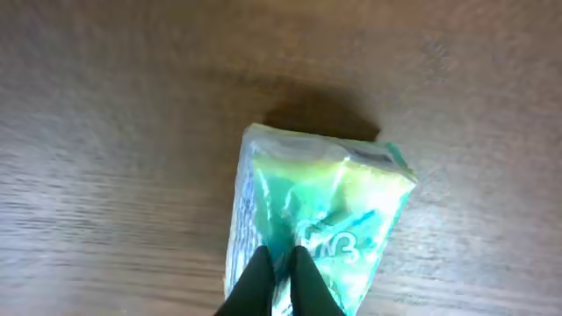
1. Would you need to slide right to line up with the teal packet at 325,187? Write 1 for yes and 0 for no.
1
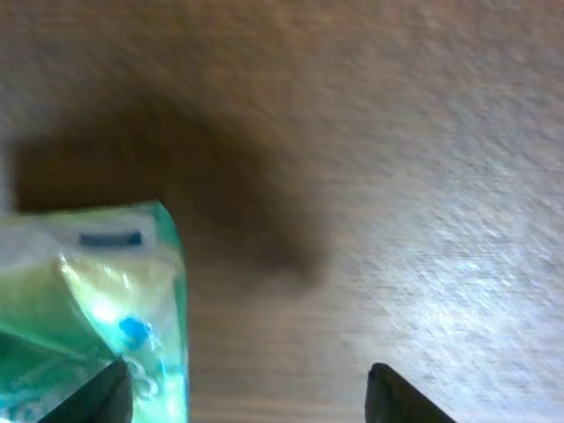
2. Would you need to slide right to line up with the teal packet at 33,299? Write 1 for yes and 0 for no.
0
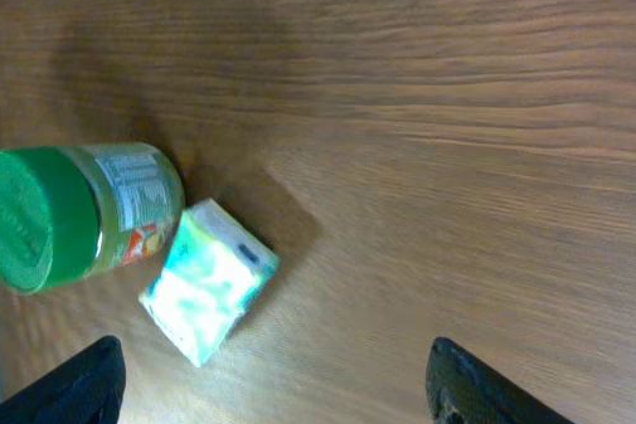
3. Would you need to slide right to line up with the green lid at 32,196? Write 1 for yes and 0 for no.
0
